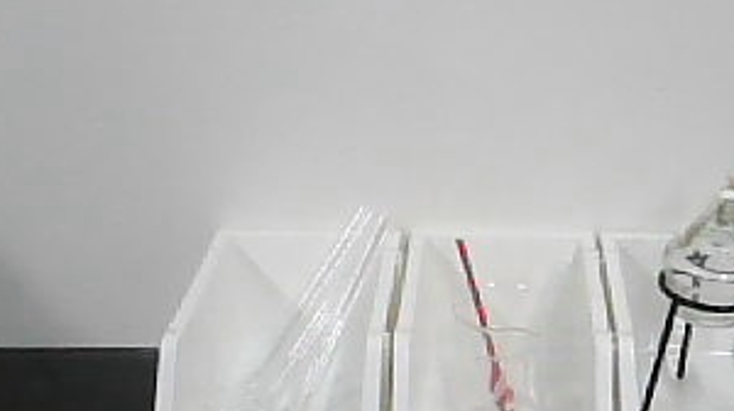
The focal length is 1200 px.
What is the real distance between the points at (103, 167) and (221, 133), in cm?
10.4
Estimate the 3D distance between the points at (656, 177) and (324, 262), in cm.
28.3
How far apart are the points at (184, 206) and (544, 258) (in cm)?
30.2
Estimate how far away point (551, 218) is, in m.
1.008
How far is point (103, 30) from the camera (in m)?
0.943
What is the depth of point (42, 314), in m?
1.048
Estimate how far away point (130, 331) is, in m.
1.052
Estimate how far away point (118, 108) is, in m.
0.967
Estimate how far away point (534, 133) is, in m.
0.976
